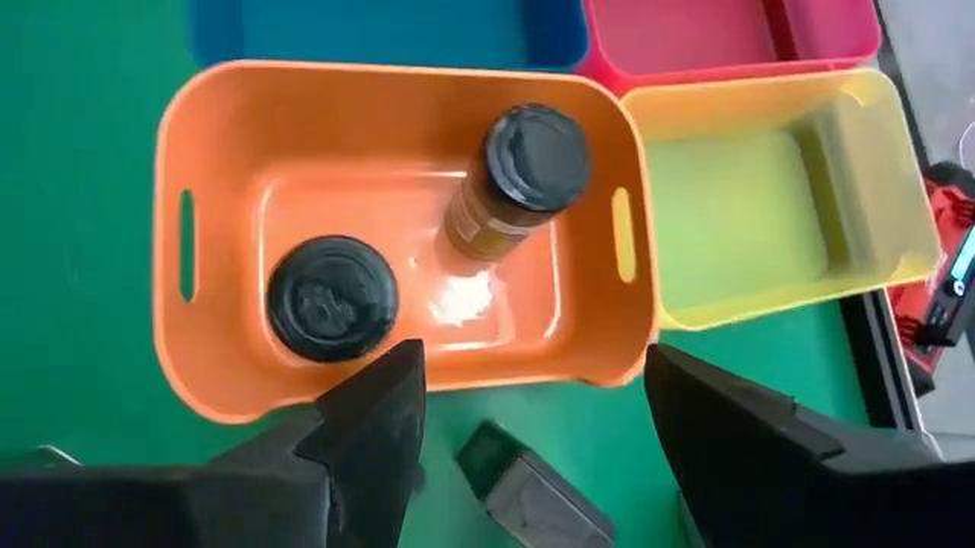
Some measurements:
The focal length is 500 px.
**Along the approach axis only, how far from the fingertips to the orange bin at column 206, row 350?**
8.6 cm from the fingertips.

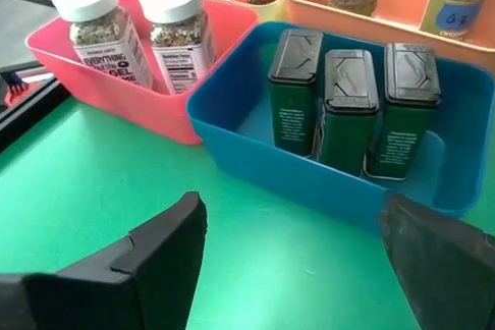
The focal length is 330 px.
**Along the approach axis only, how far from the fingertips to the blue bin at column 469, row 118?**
13.7 cm from the fingertips.

